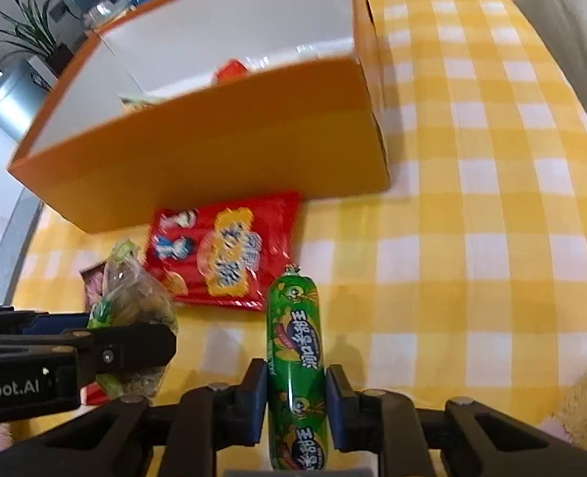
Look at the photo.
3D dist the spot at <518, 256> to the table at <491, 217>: 3.2 cm
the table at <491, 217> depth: 23.4 cm
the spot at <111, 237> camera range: 34.7 cm
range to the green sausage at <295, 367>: 13.2 cm
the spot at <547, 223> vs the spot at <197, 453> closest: the spot at <197, 453>
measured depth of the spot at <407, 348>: 21.3 cm
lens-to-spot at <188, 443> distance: 6.7 cm
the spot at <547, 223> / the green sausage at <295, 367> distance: 19.1 cm
